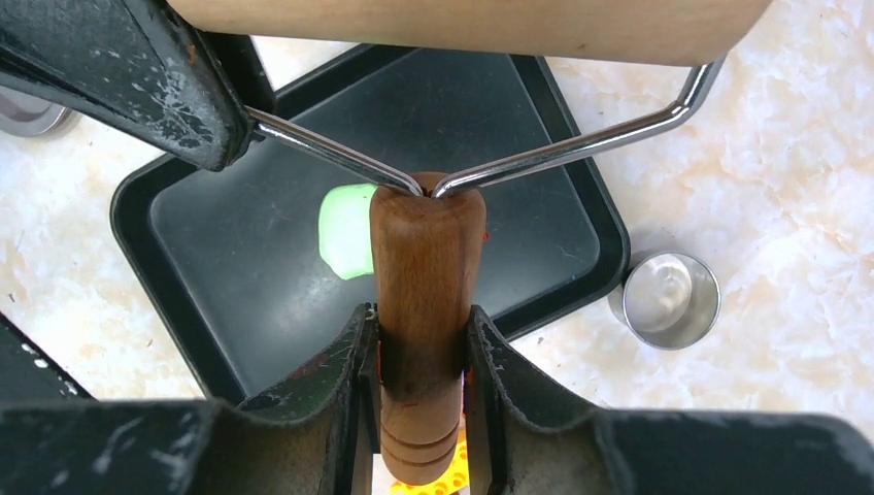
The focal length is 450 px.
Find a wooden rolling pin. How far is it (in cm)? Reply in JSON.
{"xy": [426, 231], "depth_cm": 9.5}
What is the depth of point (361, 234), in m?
0.327
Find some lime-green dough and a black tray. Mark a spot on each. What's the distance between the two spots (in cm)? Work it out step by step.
Lime-green dough: pixel (344, 211), depth ≈ 32.7 cm
Black tray: pixel (438, 110), depth ≈ 34.1 cm
Offset in the image plane ≈ 10.4 cm
Depth offset = 34.1 - 32.7 = 1.4 cm
Straight-line distance = √(offset in the image plane² + depth offset²) = √(10.4² + 1.4²) = 10.5 cm
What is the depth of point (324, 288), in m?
0.358
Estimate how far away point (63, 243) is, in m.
0.365
